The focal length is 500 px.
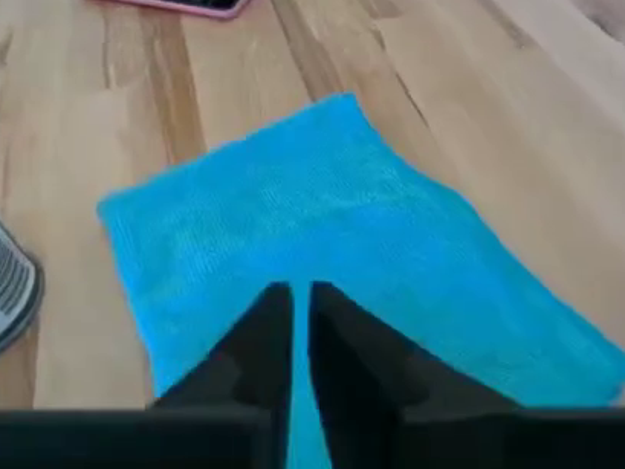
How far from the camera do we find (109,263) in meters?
0.23

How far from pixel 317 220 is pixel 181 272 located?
2.74 inches

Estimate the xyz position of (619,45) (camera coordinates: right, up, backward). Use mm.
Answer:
(190, 118, -326)

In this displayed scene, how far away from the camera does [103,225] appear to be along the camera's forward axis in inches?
9.79

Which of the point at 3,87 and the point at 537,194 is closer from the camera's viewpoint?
the point at 537,194

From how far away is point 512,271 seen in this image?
22.5 cm

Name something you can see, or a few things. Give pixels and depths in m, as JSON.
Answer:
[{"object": "cloth", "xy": [335, 236], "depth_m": 0.237}]

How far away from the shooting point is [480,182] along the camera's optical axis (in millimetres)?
263

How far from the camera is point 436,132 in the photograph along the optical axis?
285mm

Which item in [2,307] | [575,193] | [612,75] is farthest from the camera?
[612,75]

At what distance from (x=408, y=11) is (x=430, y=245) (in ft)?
0.67

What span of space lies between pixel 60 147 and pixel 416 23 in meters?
0.25

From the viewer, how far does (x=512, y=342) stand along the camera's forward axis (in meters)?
0.20

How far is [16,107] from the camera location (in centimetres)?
30.8

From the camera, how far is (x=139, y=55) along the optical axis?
33.7cm

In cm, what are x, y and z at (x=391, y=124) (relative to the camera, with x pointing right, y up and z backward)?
(4.4, 6.3, -28.7)

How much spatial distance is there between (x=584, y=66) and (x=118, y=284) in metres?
0.30

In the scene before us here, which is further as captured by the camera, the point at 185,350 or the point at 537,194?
the point at 537,194
